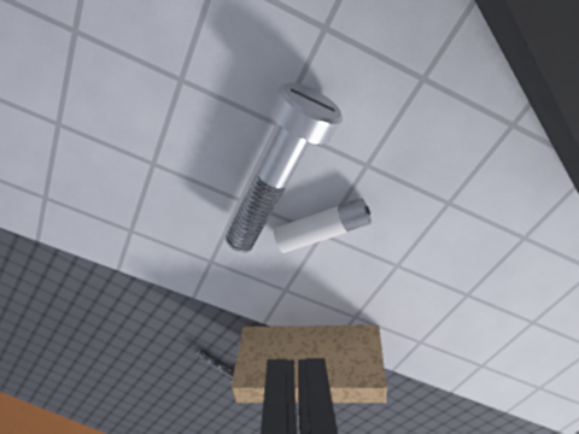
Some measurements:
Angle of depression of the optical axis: 55°
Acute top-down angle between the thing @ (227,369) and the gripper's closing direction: 48°
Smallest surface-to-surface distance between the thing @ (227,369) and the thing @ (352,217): 11 cm
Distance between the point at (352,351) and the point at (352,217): 9 cm
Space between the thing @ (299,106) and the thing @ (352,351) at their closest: 8 cm
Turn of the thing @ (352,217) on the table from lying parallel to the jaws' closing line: 25°
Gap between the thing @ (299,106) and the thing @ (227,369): 11 cm
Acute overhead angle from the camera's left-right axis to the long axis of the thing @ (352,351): 5°
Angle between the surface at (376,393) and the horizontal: 2°
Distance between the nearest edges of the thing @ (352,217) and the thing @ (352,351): 7 cm
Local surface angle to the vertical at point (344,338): 0°
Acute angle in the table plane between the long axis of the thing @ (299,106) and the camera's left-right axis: 65°
